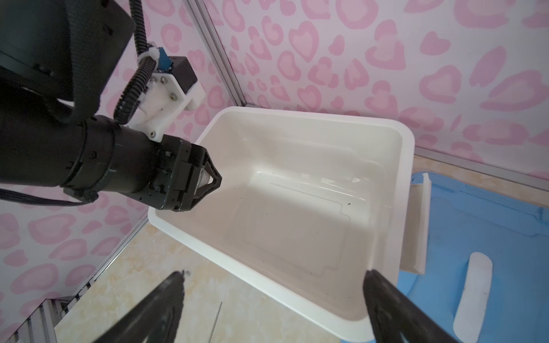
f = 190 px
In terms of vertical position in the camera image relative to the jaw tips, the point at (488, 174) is further up.
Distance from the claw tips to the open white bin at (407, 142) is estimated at 22.4 cm.
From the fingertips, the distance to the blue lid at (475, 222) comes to 37.9 cm.
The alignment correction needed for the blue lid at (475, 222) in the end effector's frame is 31.9 cm right and 11.3 cm down.
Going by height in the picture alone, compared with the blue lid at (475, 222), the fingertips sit lower.
